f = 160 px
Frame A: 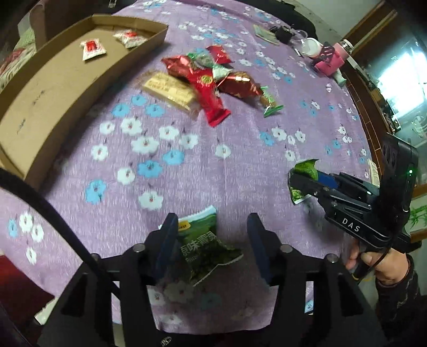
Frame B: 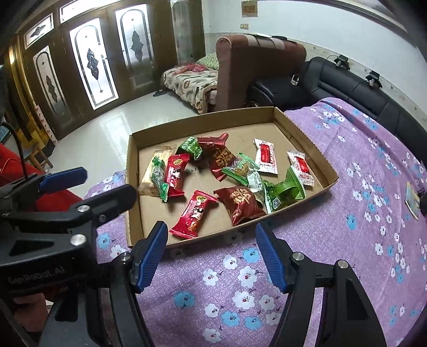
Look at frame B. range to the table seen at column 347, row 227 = 19 cm
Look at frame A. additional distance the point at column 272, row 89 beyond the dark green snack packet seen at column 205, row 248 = 12 cm
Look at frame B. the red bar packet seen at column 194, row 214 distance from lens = 19 cm
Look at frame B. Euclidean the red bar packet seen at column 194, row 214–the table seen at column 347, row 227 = 24 cm
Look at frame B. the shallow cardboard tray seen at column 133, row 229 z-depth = 17 cm
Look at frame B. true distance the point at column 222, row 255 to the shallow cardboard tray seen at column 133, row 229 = 11 cm
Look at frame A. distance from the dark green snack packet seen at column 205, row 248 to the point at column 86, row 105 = 19 cm
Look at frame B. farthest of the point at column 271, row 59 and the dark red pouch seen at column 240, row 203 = The point at column 271, row 59
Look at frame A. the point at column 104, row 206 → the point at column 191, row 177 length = 9 cm
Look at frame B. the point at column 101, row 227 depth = 19 cm
